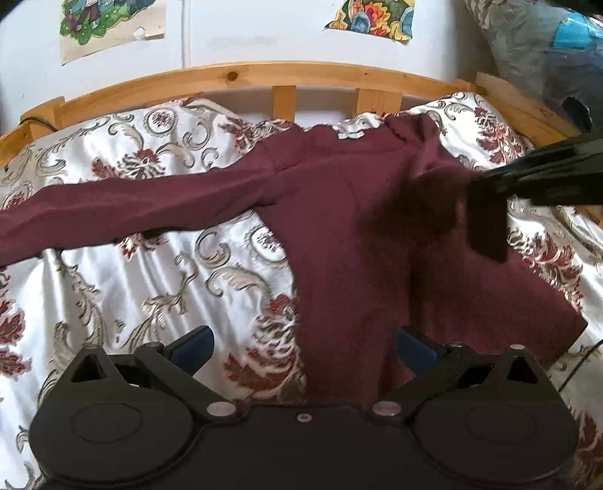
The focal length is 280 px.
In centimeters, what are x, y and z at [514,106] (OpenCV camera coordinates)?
(53.5, -39.2, 48.7)

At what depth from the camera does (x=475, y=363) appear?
7.8 centimetres

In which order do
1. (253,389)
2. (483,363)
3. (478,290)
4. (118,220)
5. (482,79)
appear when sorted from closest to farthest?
(483,363), (253,389), (118,220), (478,290), (482,79)

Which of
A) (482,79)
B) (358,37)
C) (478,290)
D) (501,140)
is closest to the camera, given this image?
(478,290)

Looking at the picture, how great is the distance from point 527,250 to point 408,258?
8.82 inches

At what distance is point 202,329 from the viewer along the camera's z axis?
129 mm

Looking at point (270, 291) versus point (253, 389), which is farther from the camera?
point (270, 291)

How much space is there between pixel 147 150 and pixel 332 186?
0.289 meters

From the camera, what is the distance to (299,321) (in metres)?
0.272

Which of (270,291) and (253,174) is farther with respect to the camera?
(253,174)

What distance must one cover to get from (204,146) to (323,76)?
0.286 meters

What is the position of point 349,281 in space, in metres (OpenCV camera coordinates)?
(0.048, 0.023, 0.302)

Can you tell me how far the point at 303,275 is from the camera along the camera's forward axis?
1.012 ft

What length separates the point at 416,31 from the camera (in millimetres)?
501

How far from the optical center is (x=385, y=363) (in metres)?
0.229

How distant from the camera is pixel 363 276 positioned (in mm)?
307

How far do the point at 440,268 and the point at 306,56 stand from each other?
20.77 inches

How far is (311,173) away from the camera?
406 millimetres

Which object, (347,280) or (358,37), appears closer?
(347,280)

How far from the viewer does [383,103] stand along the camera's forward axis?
565mm

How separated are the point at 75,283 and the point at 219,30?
0.545 metres

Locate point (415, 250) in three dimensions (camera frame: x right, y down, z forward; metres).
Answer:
(0.138, -0.012, 0.336)

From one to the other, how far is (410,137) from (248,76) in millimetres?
337
